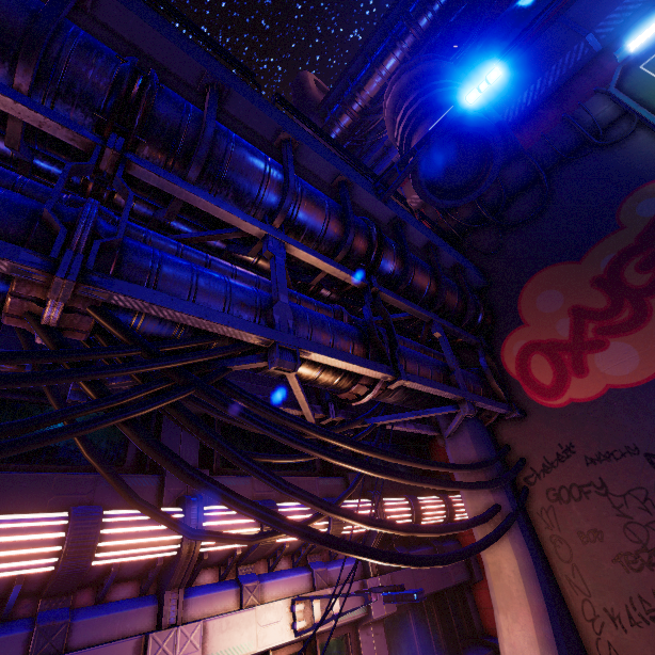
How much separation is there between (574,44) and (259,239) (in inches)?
635

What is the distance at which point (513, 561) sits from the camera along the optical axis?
7.65 metres

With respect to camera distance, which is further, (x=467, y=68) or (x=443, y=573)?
(x=467, y=68)

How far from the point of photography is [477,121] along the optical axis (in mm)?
9178

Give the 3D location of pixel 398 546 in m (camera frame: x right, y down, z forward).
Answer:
(2.10, 6.50, 10.15)

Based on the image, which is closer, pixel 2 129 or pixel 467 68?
pixel 2 129

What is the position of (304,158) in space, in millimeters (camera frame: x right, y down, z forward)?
(-477, -3494, 7041)

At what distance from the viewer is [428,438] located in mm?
13738

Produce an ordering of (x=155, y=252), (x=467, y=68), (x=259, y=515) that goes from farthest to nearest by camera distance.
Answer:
(x=467, y=68), (x=155, y=252), (x=259, y=515)

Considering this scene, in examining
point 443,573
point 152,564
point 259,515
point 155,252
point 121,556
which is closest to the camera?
point 259,515

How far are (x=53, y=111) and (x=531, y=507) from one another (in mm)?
12416

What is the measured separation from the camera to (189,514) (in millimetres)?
6024

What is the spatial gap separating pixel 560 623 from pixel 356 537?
465 centimetres

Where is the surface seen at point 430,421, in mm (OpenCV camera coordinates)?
(4207, 3859, 14021)

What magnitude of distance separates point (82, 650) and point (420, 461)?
5.94m

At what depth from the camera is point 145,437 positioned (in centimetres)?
362

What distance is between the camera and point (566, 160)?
10.9 meters

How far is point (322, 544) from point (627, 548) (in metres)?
7.68

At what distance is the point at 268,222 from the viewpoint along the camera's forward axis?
5.90 meters

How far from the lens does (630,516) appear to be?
7687 millimetres

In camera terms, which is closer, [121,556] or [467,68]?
[121,556]

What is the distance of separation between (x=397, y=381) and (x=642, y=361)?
21.9 ft

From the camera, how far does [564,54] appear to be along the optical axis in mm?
13589
